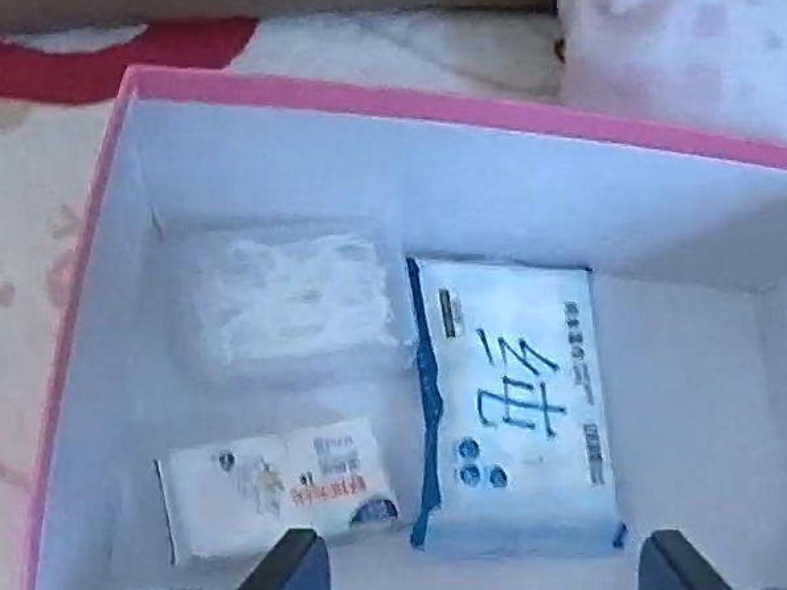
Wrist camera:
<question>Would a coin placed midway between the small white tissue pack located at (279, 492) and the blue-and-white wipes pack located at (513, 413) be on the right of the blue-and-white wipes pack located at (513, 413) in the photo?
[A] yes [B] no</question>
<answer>[B] no</answer>
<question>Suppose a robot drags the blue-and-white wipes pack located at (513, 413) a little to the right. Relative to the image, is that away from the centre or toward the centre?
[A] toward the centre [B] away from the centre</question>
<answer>[B] away from the centre</answer>
